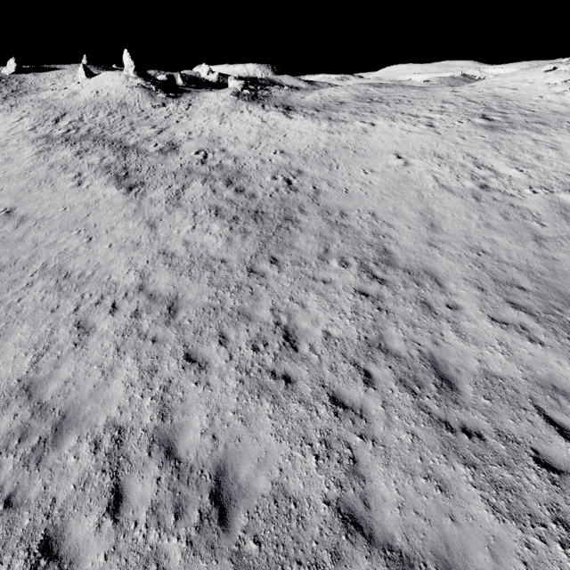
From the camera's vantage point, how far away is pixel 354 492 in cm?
534

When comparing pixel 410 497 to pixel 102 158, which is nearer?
pixel 410 497

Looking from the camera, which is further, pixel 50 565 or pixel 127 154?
pixel 127 154

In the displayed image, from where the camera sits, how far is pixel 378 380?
23.6 ft

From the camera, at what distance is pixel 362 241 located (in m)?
12.2

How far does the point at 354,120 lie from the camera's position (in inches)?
1029

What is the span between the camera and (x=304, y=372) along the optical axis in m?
7.40

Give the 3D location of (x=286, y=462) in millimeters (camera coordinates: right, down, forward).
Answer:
(27, 3595, 5766)

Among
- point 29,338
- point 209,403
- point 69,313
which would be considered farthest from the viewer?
point 69,313

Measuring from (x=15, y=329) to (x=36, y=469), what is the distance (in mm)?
5181

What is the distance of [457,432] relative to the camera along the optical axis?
616 centimetres

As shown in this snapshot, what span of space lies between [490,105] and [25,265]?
36.1 metres

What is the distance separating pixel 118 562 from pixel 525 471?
750 cm

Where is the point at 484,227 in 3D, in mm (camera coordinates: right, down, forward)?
(9022, -2592, 12859)

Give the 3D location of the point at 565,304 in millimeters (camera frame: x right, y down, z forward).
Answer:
(9007, 616, 9164)

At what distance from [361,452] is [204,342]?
4936mm

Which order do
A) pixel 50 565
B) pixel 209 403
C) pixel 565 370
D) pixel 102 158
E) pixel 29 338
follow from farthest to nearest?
pixel 102 158 → pixel 29 338 → pixel 565 370 → pixel 209 403 → pixel 50 565

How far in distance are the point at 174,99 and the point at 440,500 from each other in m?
45.2

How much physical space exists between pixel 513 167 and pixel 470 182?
3.56 m

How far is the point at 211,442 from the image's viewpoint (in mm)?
6125

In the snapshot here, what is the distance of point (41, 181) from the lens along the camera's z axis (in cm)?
1812

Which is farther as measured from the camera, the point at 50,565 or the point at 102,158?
the point at 102,158

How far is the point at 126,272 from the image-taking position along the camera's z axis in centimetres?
1098
